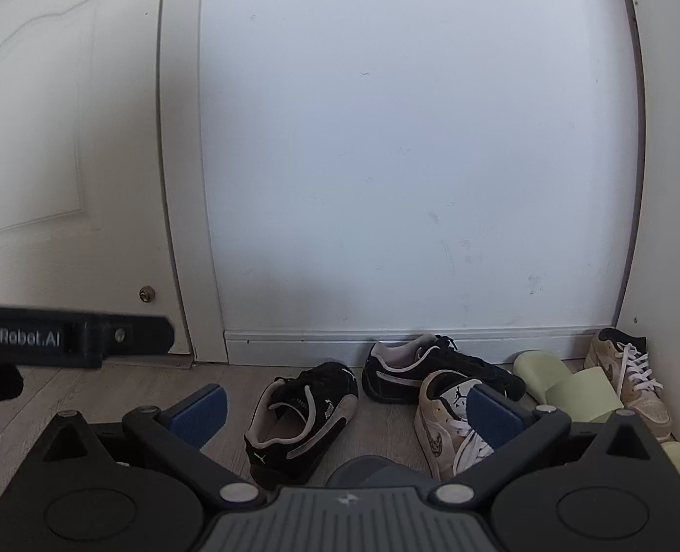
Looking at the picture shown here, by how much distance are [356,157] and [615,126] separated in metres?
0.42

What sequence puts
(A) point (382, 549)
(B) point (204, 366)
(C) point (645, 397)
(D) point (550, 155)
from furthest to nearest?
(B) point (204, 366) > (D) point (550, 155) > (C) point (645, 397) > (A) point (382, 549)

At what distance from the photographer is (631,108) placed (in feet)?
1.31

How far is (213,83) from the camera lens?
0.46 m

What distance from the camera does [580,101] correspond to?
1.356 ft

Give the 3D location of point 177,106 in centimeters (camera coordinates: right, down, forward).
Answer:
(-24.7, -25.9, 47.2)

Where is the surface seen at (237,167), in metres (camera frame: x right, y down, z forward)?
(-0.149, -0.158, 0.502)

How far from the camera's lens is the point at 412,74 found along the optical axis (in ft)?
1.42

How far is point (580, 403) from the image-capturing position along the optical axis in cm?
35.7

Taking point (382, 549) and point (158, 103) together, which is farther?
point (158, 103)

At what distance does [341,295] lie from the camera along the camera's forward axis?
564 millimetres

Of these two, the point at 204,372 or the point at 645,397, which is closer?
the point at 645,397

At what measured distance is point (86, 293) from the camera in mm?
618

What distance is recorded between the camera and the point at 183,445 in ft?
0.22

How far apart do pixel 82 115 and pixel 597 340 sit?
93.3cm

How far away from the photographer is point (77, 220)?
0.56m

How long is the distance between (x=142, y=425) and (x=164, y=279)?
57.0 cm

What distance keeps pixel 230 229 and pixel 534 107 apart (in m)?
0.48

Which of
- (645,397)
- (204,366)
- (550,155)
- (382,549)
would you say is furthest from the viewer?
(204,366)

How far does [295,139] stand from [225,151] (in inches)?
4.22

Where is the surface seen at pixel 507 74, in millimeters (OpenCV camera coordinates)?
(230, -288, 417)

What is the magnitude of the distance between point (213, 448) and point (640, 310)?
667 mm
